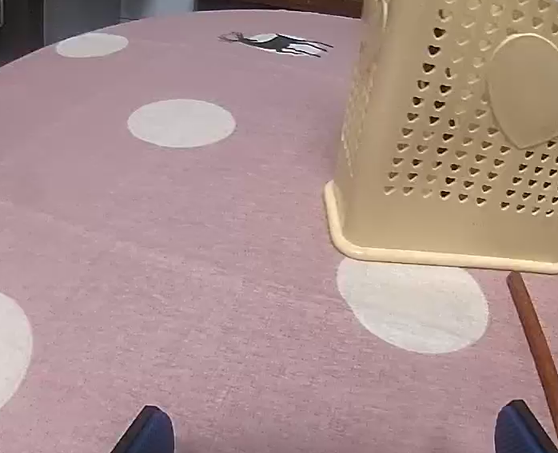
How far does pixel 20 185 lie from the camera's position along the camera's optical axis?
241 millimetres

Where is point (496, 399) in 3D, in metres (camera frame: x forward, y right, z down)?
(0.167, 0.083, 0.066)

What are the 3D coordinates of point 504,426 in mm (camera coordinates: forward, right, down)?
(102, 54, 48)

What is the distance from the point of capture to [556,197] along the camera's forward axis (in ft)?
0.676

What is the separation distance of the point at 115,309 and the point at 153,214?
0.061 meters

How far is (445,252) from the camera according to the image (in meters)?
0.226

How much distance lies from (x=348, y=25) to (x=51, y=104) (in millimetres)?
380

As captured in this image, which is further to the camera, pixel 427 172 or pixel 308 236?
pixel 308 236

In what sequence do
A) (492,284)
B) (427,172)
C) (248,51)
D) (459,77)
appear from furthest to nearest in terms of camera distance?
(248,51)
(492,284)
(427,172)
(459,77)

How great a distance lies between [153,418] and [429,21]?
5.84 inches

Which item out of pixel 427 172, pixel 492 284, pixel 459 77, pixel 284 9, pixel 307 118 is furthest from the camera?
pixel 284 9

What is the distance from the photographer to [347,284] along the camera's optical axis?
209 millimetres

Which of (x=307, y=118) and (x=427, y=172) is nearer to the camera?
(x=427, y=172)

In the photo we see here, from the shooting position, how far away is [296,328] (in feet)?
0.612

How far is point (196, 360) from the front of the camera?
0.556 feet

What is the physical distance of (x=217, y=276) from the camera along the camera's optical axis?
20.4 centimetres

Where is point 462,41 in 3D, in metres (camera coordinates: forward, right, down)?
(0.159, 0.063, -0.068)

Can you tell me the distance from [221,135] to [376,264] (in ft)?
0.444

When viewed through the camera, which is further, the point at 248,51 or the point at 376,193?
the point at 248,51

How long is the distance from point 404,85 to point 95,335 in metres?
0.146

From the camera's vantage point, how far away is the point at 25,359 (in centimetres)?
15.9

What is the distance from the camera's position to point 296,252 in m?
0.222

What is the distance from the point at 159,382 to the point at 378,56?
0.142m
